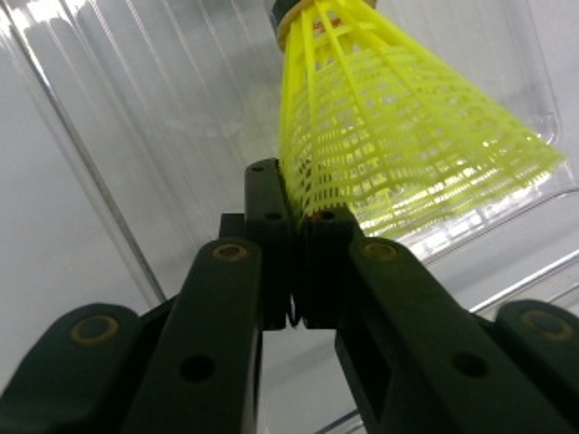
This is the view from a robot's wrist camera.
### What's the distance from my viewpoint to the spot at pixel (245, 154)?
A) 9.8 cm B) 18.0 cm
B

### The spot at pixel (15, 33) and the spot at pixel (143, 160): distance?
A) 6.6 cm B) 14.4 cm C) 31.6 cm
A

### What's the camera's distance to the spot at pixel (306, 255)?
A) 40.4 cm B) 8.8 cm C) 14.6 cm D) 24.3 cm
B

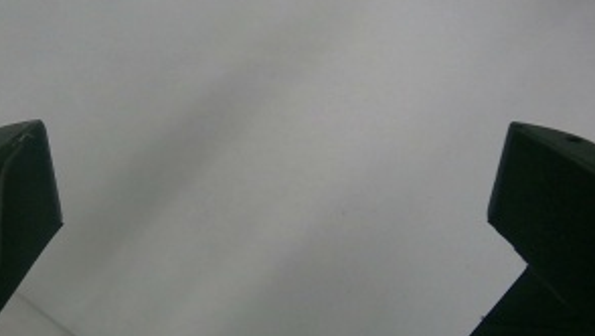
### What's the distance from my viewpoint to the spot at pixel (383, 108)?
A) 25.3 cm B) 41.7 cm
A

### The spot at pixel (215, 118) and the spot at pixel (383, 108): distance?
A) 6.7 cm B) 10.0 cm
B

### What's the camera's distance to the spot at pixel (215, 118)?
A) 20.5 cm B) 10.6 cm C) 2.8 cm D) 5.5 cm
A

